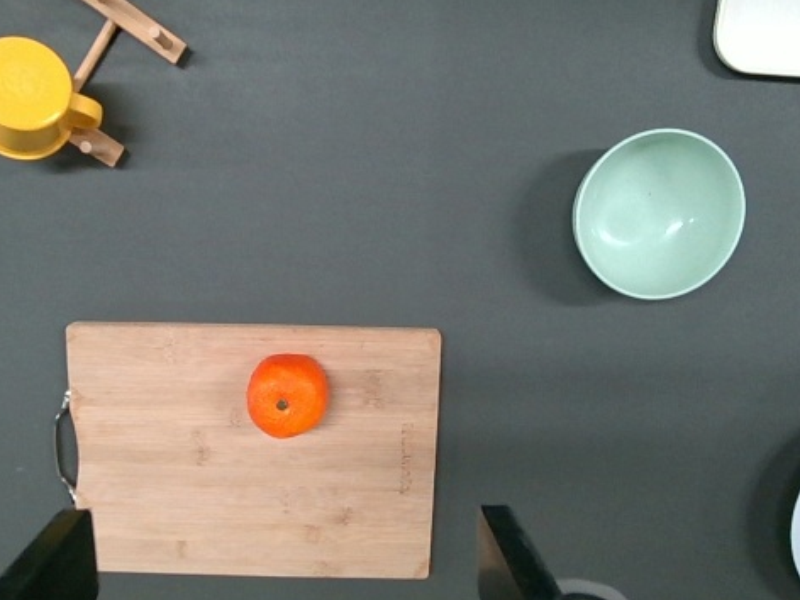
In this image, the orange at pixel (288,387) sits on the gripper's left.
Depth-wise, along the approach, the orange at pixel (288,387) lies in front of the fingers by 369mm.
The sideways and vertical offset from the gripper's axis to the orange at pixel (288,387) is 24mm to the left and 39mm down.
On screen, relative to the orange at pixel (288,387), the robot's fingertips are lower.
